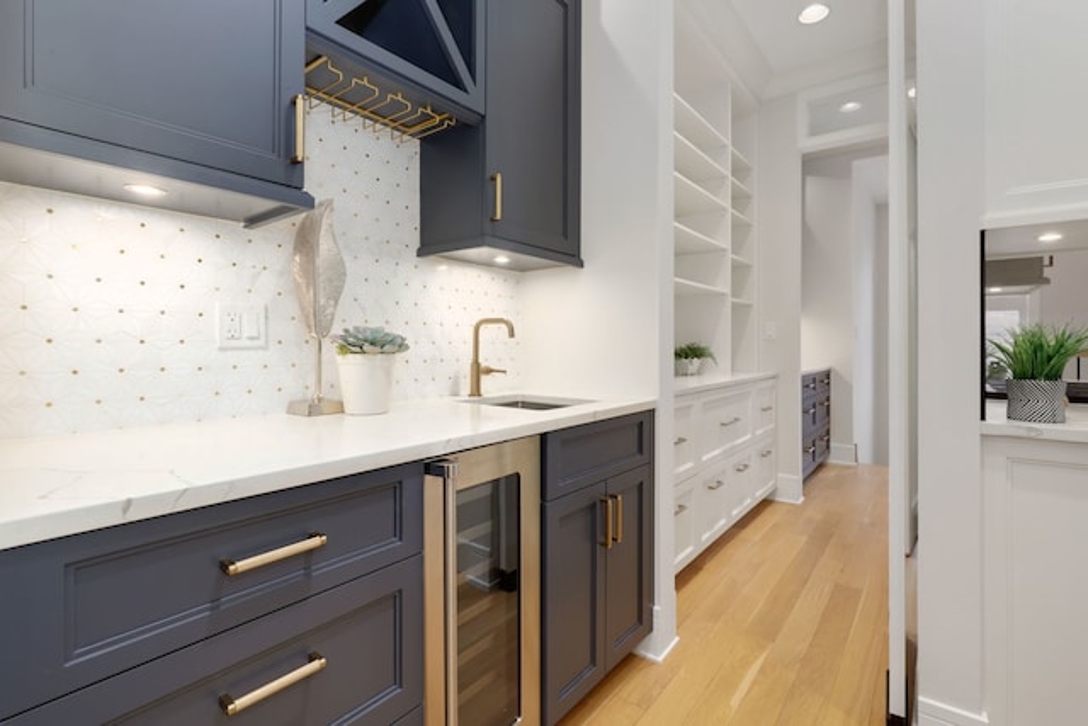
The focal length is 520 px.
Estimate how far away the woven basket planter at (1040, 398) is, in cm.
136.6
